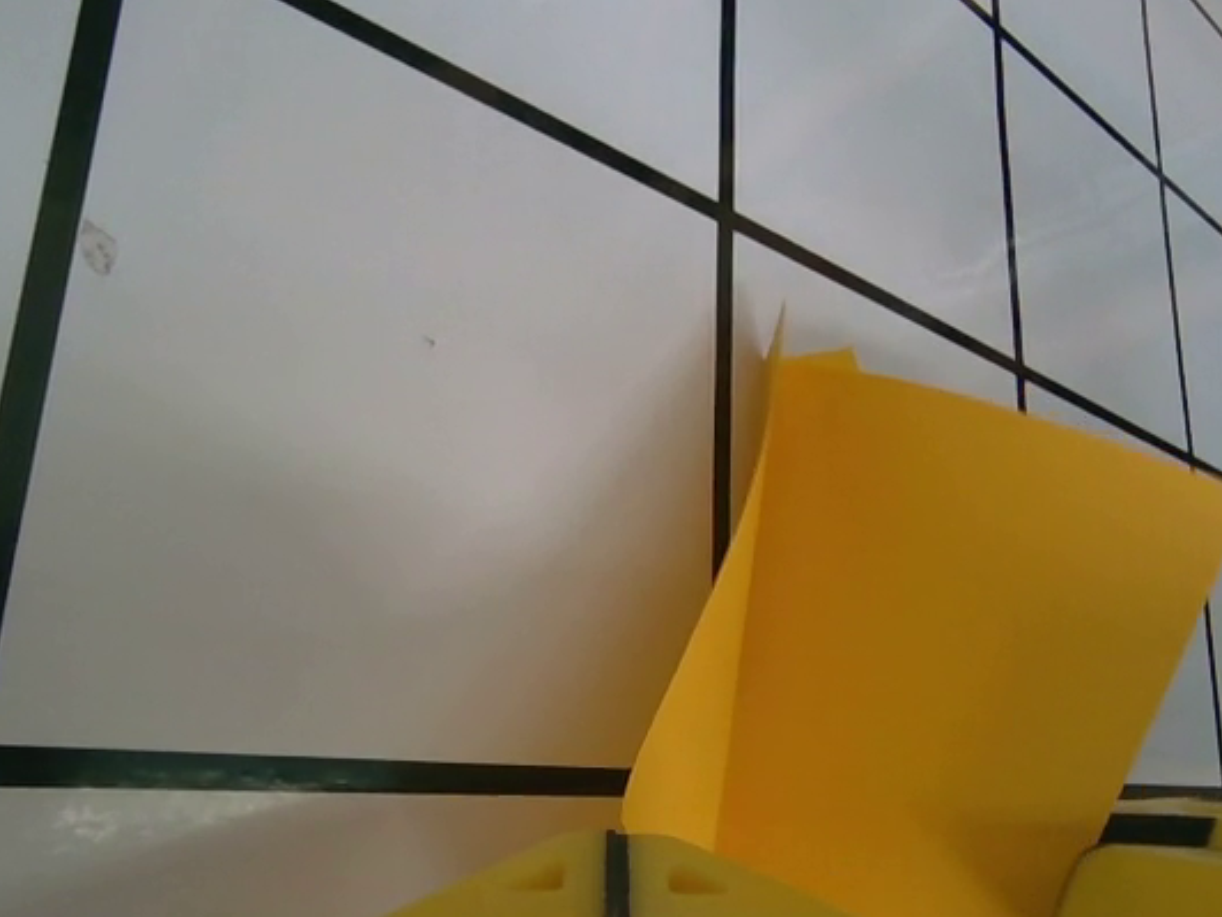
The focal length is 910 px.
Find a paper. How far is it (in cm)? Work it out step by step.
Location: (913, 699)
Edges: (721, 574), (1132, 757)
Size in pixels = √((1132 - 721)² + (757 - 574)²) = 450 px
Physical size ≈ 5.9 cm
Depth = focal length · physical size / size in pixels = 910 · 5.9 / 450 = 11.9 cm
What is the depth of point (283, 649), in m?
0.106
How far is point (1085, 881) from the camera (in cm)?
10.7
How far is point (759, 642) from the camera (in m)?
0.137
